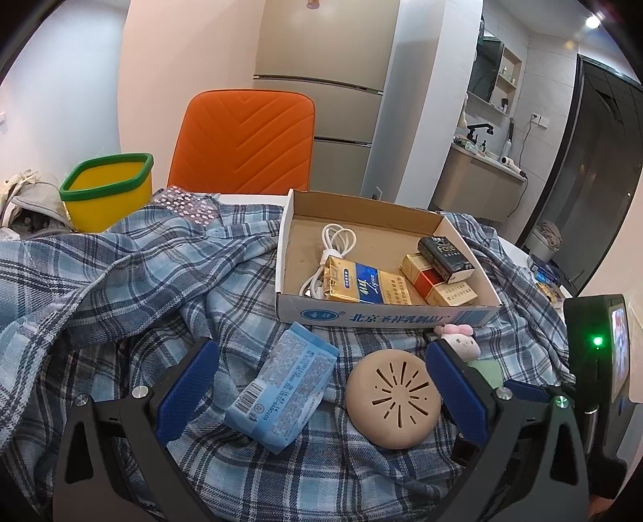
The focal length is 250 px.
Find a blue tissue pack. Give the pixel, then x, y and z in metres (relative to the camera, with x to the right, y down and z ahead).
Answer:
[281, 385], at (-0.023, 0.069, 0.133)

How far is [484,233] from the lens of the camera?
15.99 inches

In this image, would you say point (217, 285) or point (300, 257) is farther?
point (300, 257)

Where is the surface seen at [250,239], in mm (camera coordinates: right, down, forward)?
(-81, -33, 279)

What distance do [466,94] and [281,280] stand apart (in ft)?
4.504

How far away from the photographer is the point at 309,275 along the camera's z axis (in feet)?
0.857

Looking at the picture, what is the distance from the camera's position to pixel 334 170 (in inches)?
39.96

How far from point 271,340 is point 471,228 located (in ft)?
1.418

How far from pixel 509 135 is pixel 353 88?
1629 millimetres

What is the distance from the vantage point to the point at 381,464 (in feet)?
0.380

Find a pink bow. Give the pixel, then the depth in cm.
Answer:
(458, 329), 19.2 cm

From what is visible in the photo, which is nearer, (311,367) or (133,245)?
(311,367)

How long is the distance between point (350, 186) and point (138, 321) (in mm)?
1069

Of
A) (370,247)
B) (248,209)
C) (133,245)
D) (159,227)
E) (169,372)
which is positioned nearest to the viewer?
(169,372)

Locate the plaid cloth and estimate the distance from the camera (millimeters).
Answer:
(120,261), 126 millimeters

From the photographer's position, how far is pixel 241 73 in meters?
1.006

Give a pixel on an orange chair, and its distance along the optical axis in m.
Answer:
(245, 136), 0.506 m

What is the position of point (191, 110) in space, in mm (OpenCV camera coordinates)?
(-328, -401, 469)

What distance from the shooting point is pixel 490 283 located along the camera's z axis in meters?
0.241

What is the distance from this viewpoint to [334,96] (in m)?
0.794

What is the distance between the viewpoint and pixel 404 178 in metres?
1.178
